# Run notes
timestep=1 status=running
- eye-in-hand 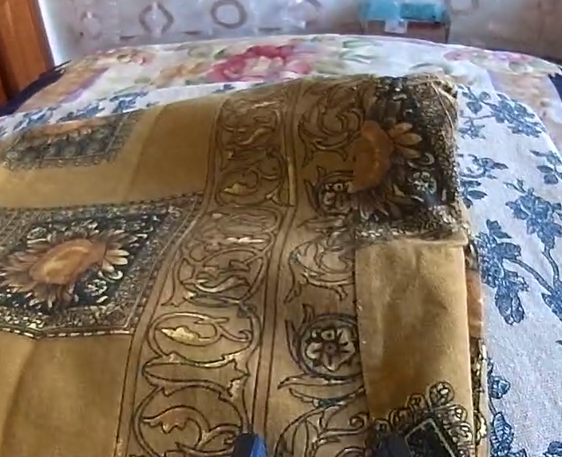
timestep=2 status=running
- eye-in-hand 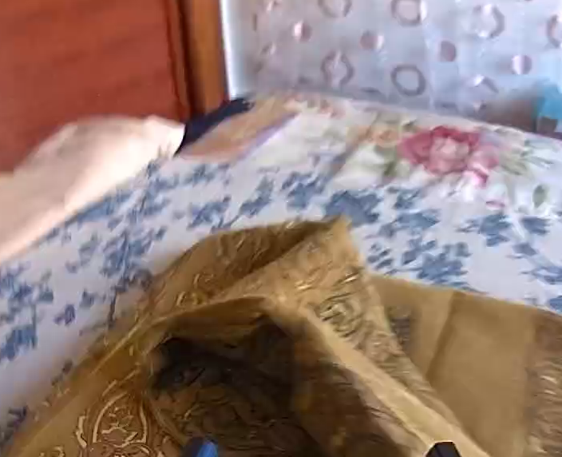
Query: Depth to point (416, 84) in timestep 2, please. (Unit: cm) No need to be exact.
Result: 200
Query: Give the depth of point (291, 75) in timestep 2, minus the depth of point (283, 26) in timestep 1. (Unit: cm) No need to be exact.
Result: 33
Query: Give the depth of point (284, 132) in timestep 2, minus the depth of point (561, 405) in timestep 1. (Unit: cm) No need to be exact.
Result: 112
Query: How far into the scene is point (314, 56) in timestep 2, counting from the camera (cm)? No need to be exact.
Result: 217
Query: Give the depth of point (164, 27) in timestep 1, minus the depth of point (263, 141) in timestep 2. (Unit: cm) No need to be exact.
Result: 83
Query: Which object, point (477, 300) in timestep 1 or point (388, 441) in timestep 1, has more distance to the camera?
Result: point (477, 300) in timestep 1
